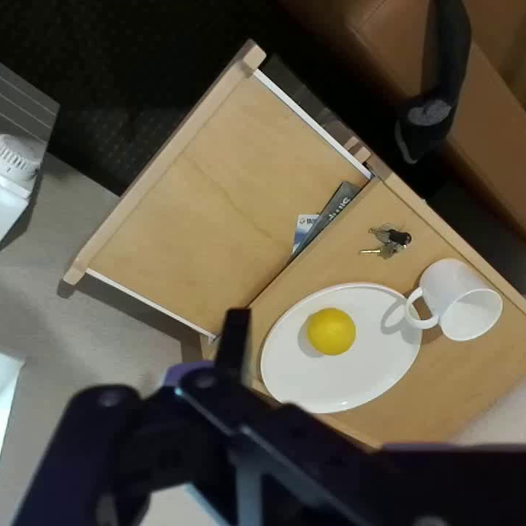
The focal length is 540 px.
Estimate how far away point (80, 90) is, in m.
1.248
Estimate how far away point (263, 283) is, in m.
0.801
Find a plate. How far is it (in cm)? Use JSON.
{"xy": [367, 369], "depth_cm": 88.2}
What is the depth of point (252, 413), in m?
0.098
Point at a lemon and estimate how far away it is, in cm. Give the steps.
Pixel: (330, 330)
Opposite edges: (305, 331), (355, 331)
Apparent size = 355 - 305 = 50 px
Actual size: about 7.4 cm
Distance from the camera = focal length * actual size / apparent size = 540 * 7.4 / 50 = 79.9 cm
